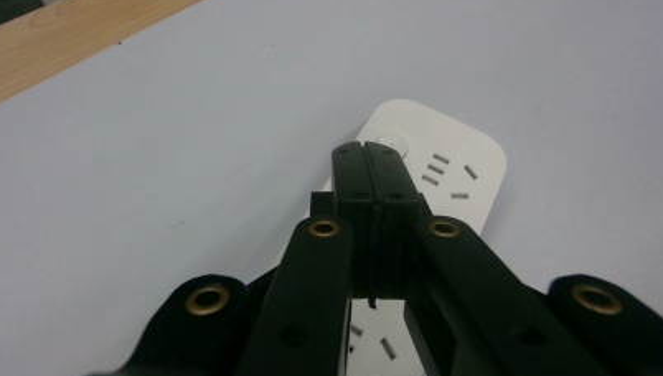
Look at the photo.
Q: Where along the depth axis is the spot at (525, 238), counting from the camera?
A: 0.180m.
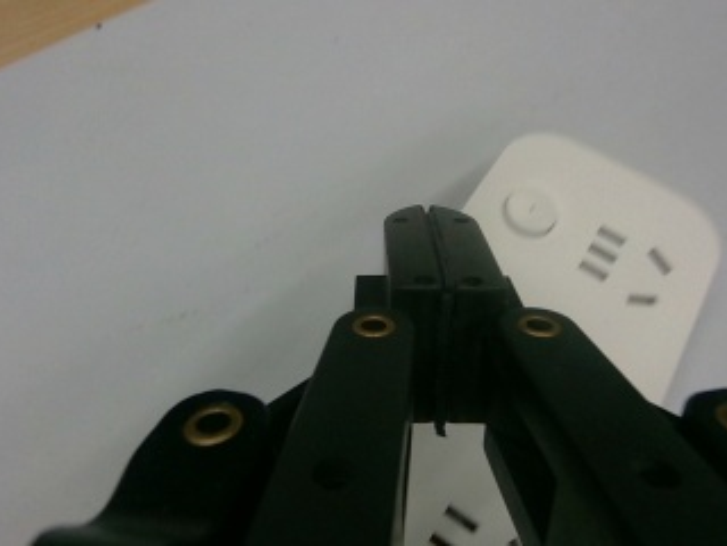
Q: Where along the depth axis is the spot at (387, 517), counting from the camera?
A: 0.048m.
